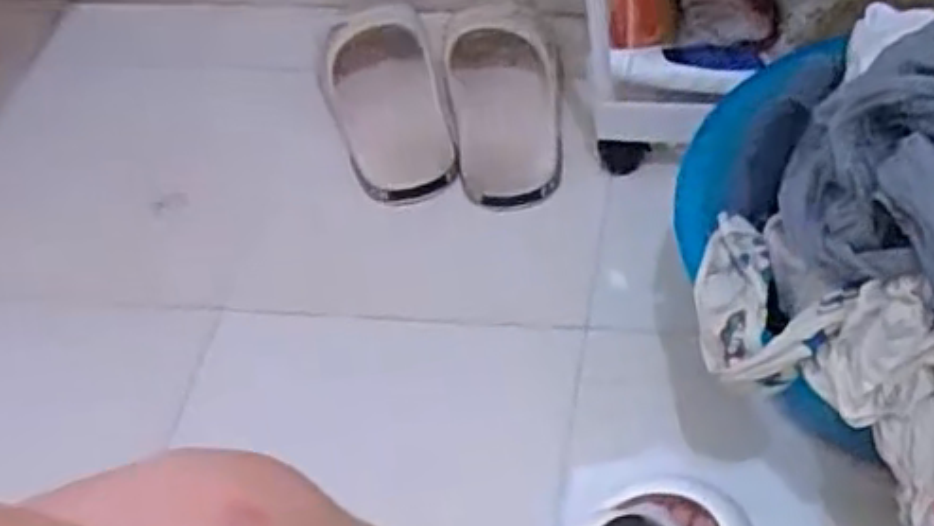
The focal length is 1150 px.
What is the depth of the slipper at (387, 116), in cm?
104.4
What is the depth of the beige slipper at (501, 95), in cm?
104.2
